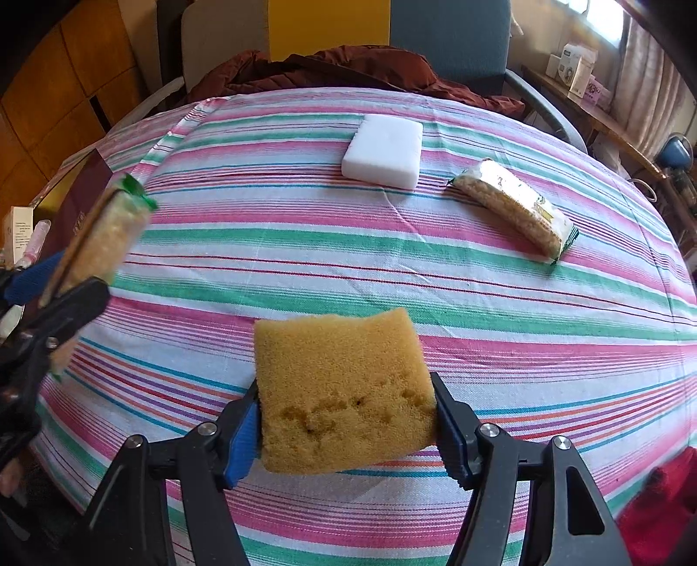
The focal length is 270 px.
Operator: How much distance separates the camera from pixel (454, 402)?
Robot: 8.9 cm or so.
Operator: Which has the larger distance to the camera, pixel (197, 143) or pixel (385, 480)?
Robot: Probably pixel (197, 143).
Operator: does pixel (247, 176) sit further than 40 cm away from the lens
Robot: Nope.
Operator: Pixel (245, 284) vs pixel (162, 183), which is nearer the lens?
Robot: That would be pixel (245, 284).
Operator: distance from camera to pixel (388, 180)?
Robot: About 18.0 cm.
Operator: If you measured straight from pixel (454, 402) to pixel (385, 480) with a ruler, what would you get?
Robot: My estimate is 5.1 cm.
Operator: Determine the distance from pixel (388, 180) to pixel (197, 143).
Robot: About 22.8 cm, straight-line.
